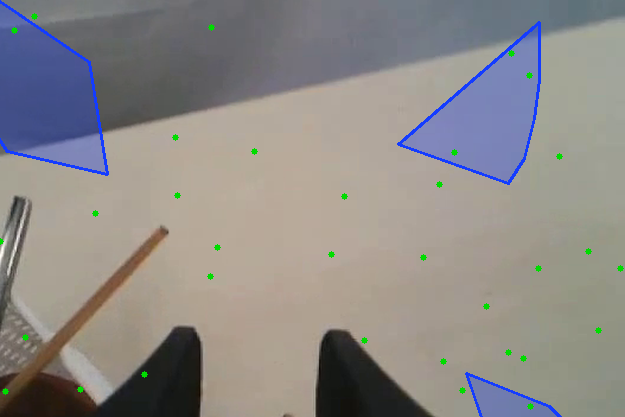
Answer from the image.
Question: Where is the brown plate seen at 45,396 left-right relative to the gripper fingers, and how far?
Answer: left by 3.8 in

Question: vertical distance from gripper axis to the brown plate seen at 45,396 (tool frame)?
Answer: down by 4.1 in

